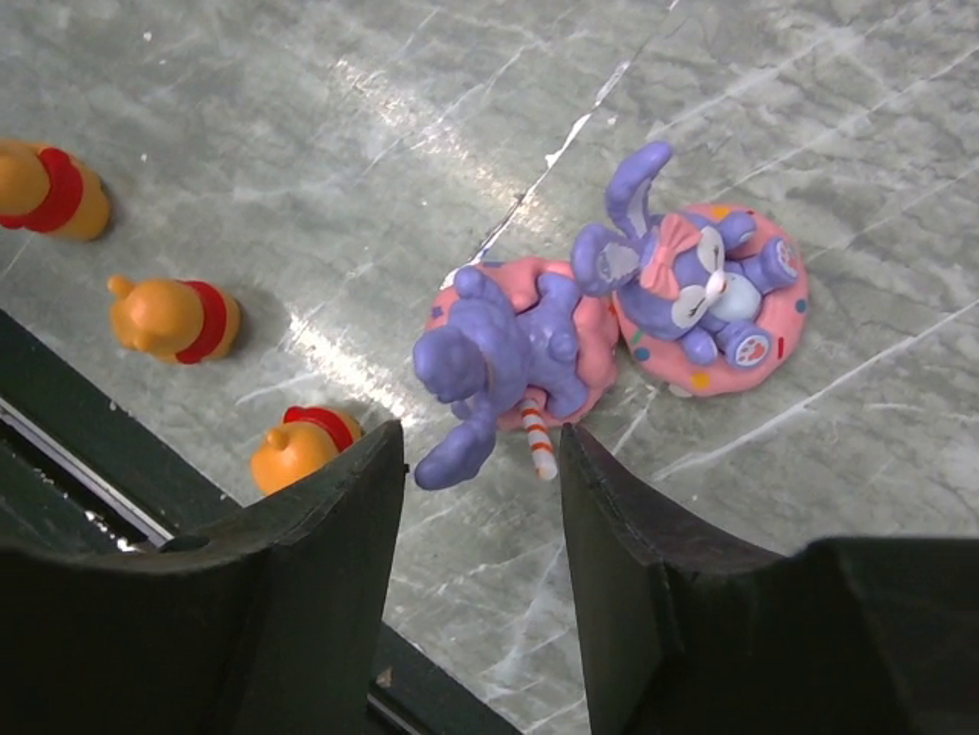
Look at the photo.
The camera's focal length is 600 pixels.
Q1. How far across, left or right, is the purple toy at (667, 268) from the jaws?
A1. right by 4.8 centimeters

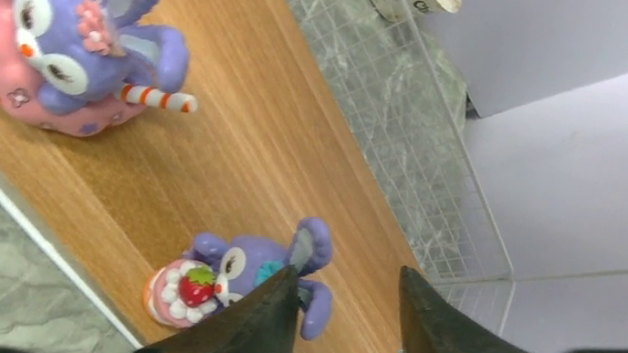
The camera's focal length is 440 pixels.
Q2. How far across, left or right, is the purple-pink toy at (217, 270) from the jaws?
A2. left by 5.2 centimeters

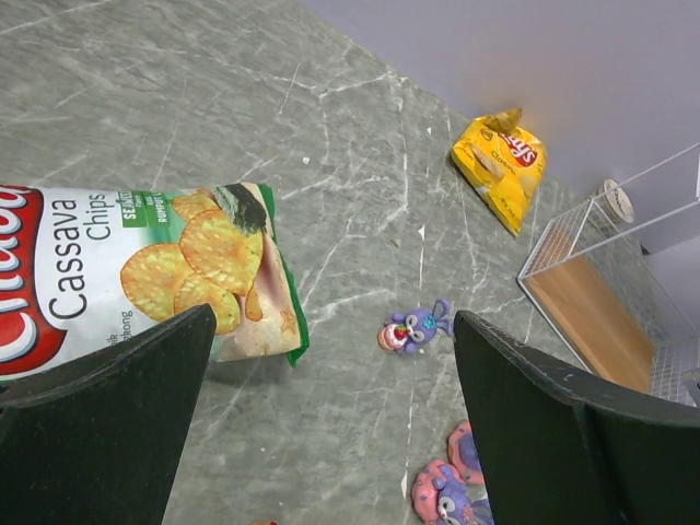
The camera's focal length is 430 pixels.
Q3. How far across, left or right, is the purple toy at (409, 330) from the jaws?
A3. right by 6.7 centimeters

